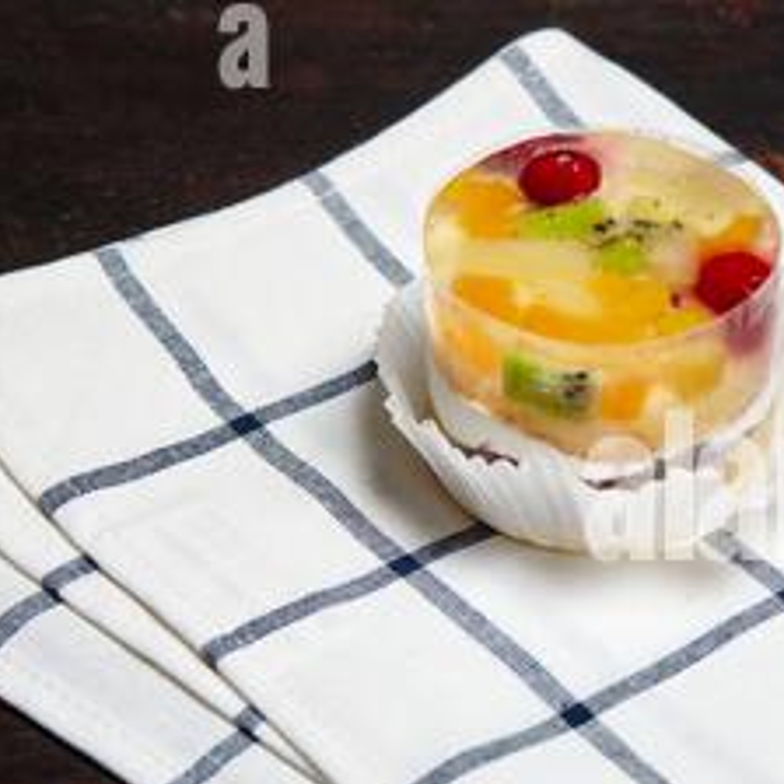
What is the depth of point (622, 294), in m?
0.80
